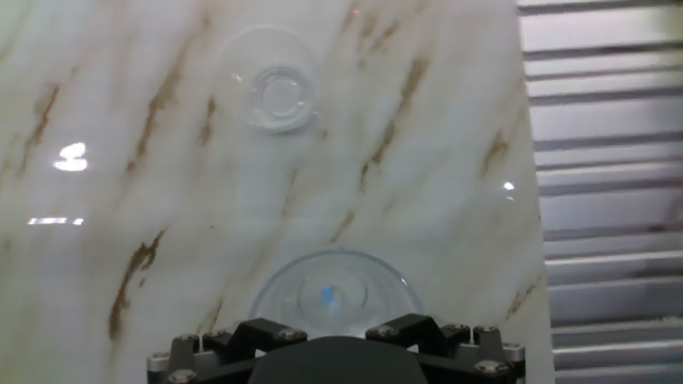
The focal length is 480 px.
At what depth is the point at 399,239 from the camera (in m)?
0.429

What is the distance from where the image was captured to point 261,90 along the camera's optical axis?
1.388 feet

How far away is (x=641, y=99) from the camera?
1.418 feet

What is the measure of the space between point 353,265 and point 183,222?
0.155 m

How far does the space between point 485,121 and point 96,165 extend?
1.125ft

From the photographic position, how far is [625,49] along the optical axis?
0.431 meters

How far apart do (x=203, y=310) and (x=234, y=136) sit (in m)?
0.157

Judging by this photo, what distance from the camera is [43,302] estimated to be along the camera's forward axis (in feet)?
1.393

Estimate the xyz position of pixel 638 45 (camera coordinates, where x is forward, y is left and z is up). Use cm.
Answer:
(43.1, -26.2, 12.7)

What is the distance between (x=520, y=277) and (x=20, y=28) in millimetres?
489

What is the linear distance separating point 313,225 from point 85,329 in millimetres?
219

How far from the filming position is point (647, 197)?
43.4 cm

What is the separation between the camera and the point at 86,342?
42.7 centimetres

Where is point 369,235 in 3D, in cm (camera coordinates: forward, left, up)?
(42.8, -2.3, -4.2)

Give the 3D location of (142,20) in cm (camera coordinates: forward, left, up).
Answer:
(42.0, 17.5, 14.5)

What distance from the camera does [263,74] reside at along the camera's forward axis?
423mm

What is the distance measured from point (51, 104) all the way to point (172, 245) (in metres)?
0.161

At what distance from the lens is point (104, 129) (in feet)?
1.385
